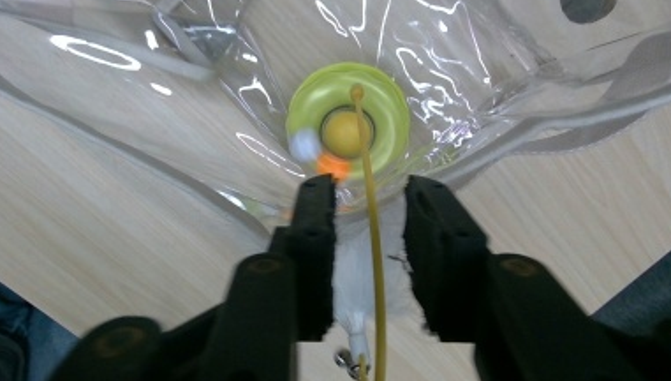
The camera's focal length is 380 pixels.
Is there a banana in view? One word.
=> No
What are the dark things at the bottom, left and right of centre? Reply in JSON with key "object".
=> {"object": "gripper fingers"}
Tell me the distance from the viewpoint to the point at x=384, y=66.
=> It's about 30.0 cm away.
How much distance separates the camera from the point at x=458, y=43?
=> I'd say 30.1 cm.
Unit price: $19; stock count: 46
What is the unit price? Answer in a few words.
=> $19
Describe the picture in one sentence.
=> Two dark gripper fingers point toward a clear plastic item and a round green object with a yellow centre, with a thin yellowish stick and a whitish tuft nearby, on a pale wood-grain surface.
